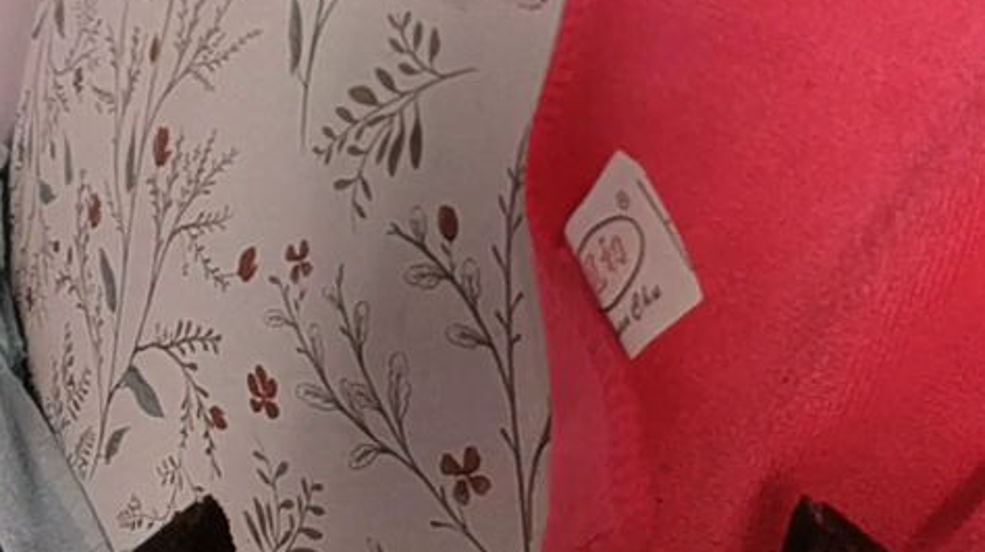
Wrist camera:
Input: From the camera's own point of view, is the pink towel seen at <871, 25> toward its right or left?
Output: right
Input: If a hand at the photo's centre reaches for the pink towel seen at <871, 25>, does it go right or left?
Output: right
